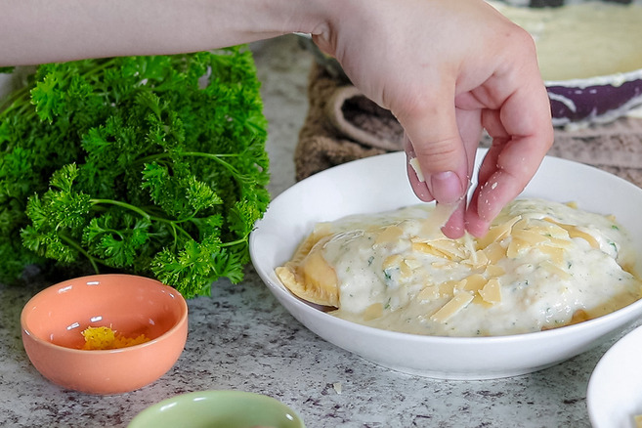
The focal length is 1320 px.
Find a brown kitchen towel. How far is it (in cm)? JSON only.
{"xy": [615, 146], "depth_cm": 88.1}
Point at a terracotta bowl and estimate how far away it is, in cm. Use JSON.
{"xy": [112, 312], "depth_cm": 69.3}
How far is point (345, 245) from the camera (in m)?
0.719
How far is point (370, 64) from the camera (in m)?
0.610
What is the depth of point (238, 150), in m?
0.753
